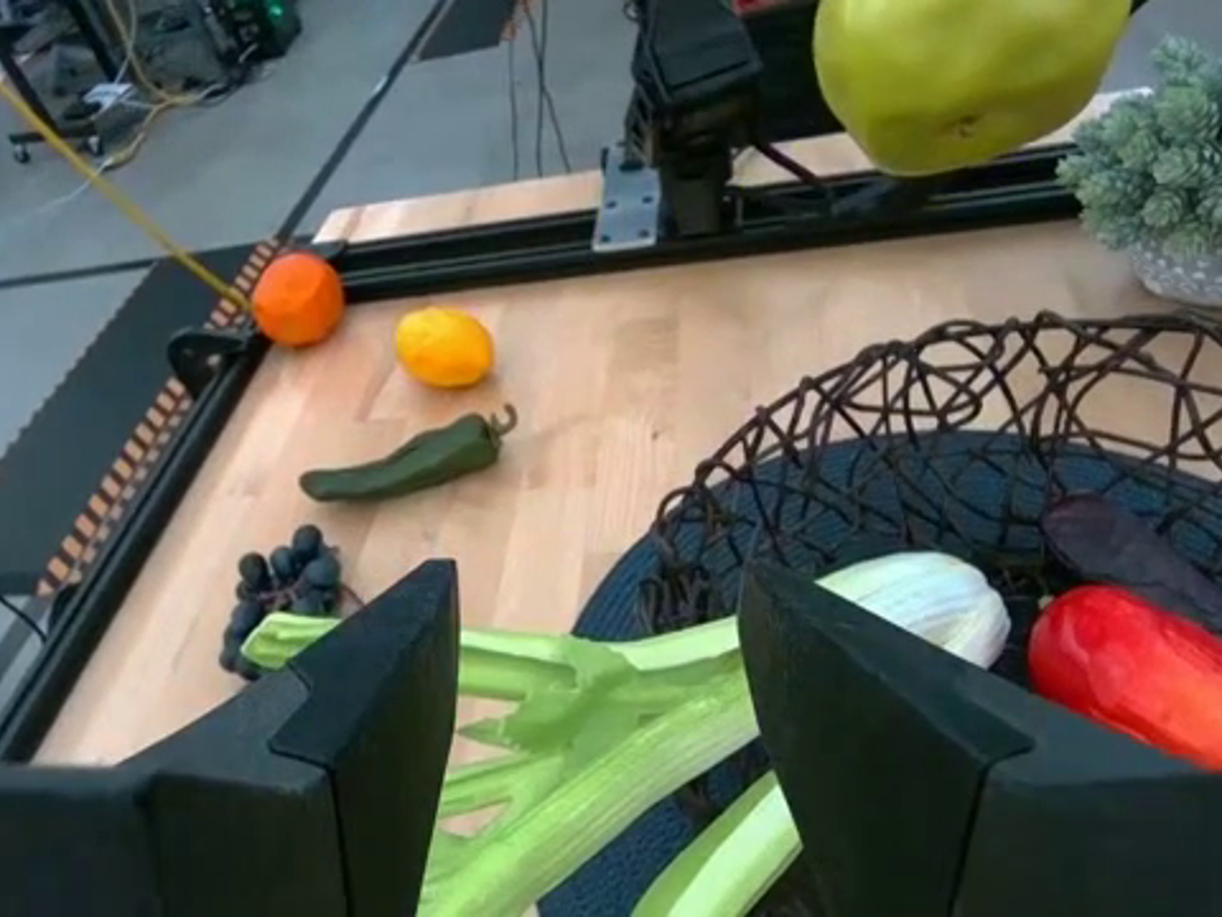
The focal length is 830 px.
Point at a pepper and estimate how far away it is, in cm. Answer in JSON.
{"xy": [454, 449], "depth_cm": 51.6}
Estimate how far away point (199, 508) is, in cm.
57.5
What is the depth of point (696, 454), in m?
0.497
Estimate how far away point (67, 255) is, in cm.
319.4
